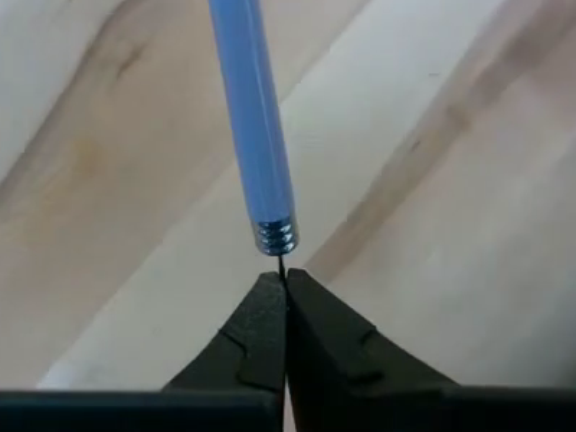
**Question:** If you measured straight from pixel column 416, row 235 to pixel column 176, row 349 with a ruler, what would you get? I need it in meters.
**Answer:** I'd say 0.094 meters.

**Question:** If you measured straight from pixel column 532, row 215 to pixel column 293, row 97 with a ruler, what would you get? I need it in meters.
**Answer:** I'd say 0.097 meters.

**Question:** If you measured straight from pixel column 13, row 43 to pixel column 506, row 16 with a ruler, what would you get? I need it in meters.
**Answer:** I'd say 0.153 meters.

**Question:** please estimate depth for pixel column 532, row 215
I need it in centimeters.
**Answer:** Pixel column 532, row 215 sits about 17.7 centimeters away.

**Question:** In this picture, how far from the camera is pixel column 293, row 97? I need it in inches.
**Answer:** Roughly 5.8 inches from the viewpoint.

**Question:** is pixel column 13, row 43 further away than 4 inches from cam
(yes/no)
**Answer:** yes

